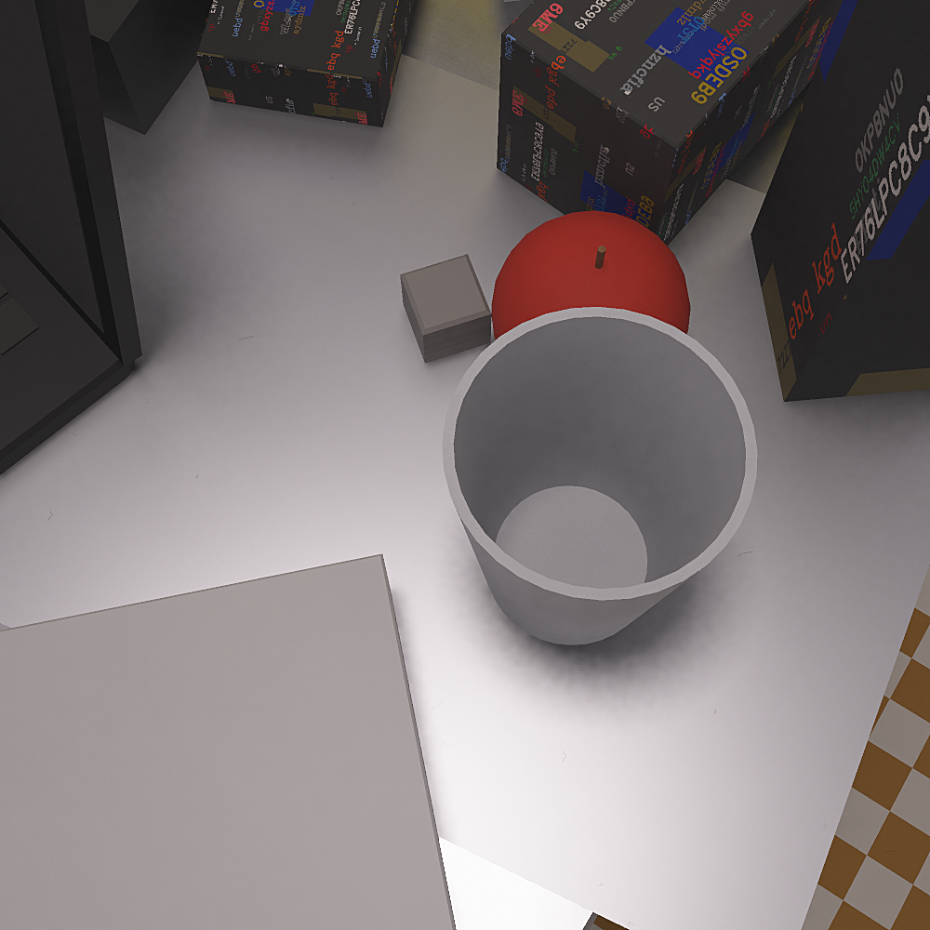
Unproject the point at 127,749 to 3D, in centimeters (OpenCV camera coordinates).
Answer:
(-9.8, 8.3, 37.0)

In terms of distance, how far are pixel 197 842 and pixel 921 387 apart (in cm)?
28.8

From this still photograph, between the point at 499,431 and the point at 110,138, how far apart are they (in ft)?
0.722

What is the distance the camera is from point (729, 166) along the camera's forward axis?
477 millimetres

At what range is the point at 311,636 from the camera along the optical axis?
381 mm

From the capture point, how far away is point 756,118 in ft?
1.524

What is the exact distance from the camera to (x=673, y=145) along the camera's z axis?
15.77 inches

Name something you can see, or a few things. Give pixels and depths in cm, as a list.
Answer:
- cup (595, 467): 42.4 cm

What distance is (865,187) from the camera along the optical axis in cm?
35.5

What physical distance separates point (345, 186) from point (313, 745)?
0.726 ft

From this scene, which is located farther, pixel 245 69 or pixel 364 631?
pixel 245 69

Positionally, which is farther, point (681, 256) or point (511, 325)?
point (681, 256)

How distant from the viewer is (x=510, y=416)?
0.380 meters

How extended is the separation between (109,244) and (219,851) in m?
0.184

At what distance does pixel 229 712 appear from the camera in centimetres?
37.3

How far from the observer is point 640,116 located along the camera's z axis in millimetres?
404

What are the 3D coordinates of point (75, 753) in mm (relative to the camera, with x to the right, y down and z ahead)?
(-113, 84, 369)

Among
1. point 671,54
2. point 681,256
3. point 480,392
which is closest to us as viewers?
point 480,392
